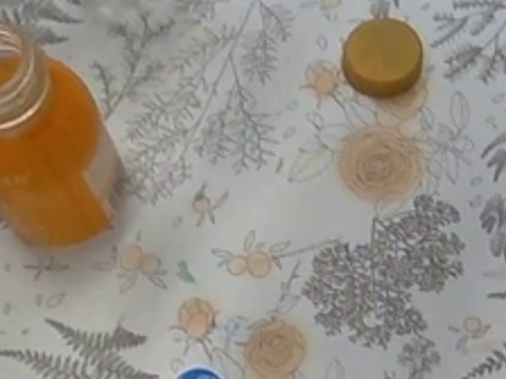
Q1. If the bottle @ x=32, y=140 and the golden-brown cap @ x=378, y=55 traded places, would the bottle @ x=32, y=140 end up to the left or right of the golden-brown cap @ x=378, y=55?
a: right b: left
A1. a

Q2. Someone named the side of the bottle @ x=32, y=140 that the golden-brown cap @ x=378, y=55 is on and got it right. Which side did they name, right or left?
a: right b: left
A2. a

Q3. If you pan a magnifier upward starting at the photo's bottom edge, which of the bottle @ x=32, y=140 or the golden-brown cap @ x=378, y=55 does it pass over first?
a: the bottle b: the golden-brown cap
A3. a

